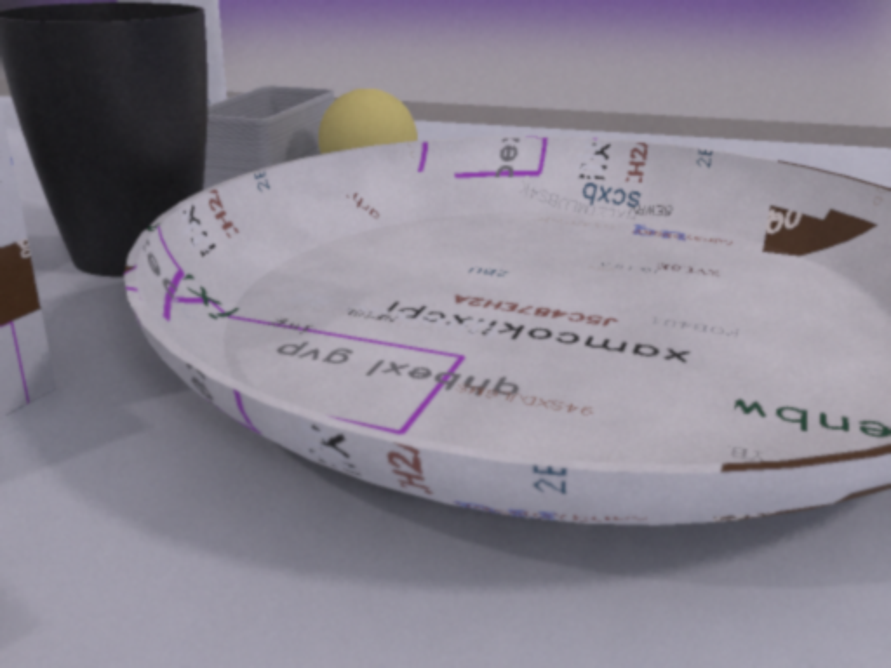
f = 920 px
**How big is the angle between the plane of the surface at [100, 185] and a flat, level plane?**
81°

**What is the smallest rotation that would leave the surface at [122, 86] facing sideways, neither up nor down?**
4°

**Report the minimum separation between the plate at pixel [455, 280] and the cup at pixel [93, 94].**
1.4 centimeters

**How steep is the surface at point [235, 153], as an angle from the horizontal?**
90°

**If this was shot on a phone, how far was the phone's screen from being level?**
65°

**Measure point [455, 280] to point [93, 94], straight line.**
12.1 centimeters

